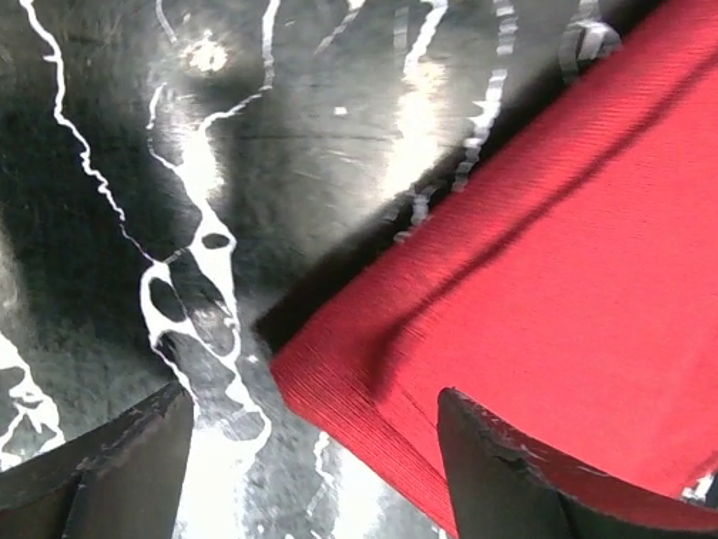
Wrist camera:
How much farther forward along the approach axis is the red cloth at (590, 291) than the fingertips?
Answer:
1.7 inches.
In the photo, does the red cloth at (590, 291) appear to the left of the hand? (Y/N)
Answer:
N.
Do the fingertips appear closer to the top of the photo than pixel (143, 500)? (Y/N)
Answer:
Y.
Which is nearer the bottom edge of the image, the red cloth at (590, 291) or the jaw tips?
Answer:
The jaw tips.
